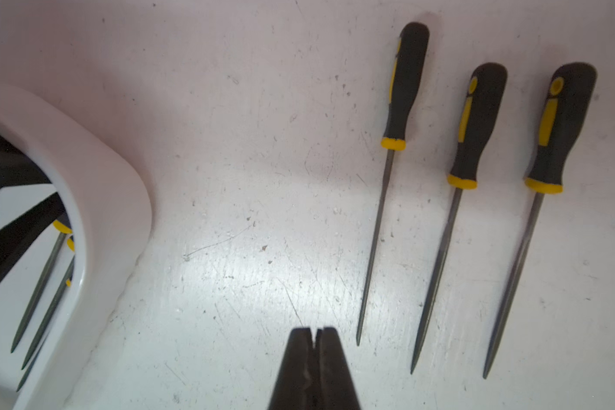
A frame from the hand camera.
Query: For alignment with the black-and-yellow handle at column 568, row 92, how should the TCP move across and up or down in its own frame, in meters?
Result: right: 0.121, up: 0.060
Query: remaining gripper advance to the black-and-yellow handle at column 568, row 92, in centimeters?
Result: 8.4
